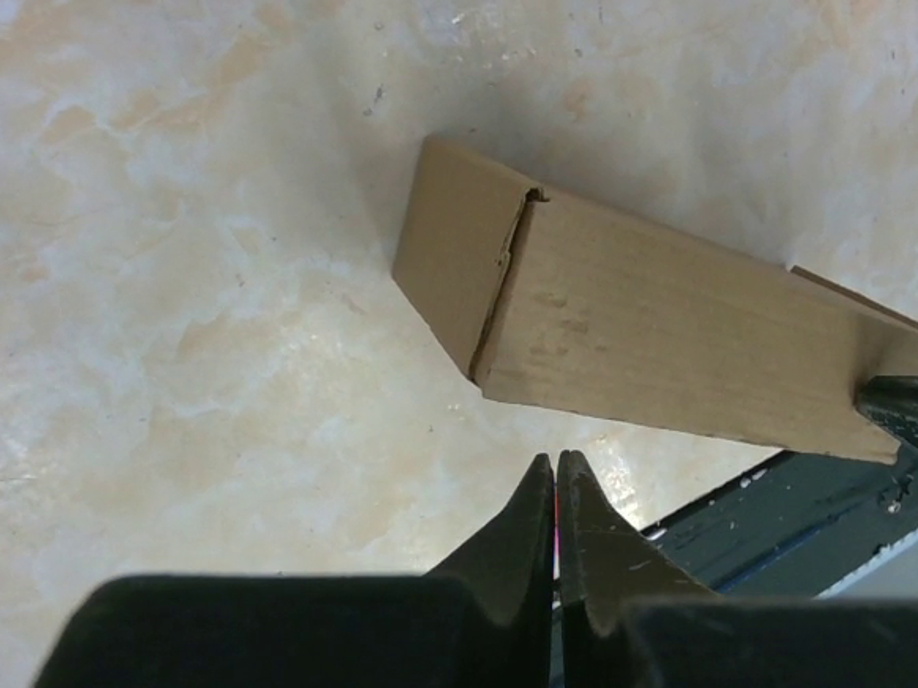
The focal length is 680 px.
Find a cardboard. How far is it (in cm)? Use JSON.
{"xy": [606, 319], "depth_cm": 17.5}
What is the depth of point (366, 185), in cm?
22.9
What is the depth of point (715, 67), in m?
0.268
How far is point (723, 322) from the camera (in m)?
0.193
